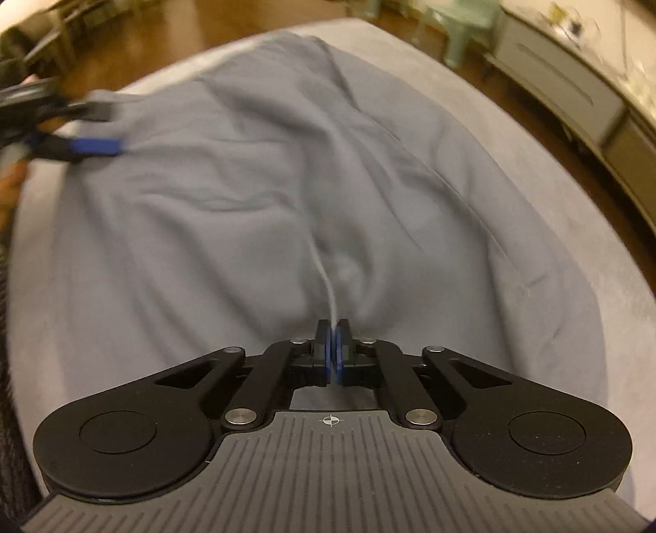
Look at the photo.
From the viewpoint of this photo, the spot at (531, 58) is 32.4 inches away.
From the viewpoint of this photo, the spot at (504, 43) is 35.0 inches away.
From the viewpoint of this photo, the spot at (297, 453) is 2.0 inches away.
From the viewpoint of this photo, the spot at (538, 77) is 33.4 inches away.
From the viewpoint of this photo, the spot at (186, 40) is 63.1 inches away.
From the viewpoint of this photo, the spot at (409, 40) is 58.3 inches away.
